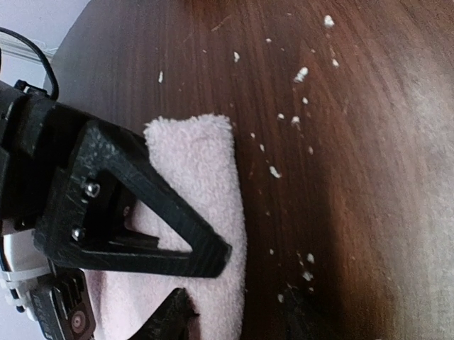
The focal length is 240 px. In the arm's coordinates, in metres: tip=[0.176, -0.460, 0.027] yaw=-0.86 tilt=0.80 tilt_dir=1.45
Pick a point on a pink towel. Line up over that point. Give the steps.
Pink towel: at (191, 150)
Spot straight below the gripper: (238, 298)
Offset right in the picture ≈ -0.013 m
Offset up in the picture ≈ 0.064 m
Picture right, in the arm's axes = (cos(yaw), sin(yaw)) = (cos(-0.86), sin(-0.86)) = (0.652, -0.758)
Picture up, in the arm's axes = (-sin(yaw), cos(yaw)) = (0.758, 0.652)
Move = offset right * picture right + offset up * picture up = -0.013 * (0.652, -0.758) + 0.064 * (0.758, 0.652) = (0.040, 0.052) m
New position = tip + move = (0.176, -0.460) + (0.040, 0.052) = (0.216, -0.408) m
Distance to move = sqrt(0.040^2 + 0.052^2) = 0.066 m
Lined up before moving (within 0.02 m)? 0.066 >= 0.02, so no
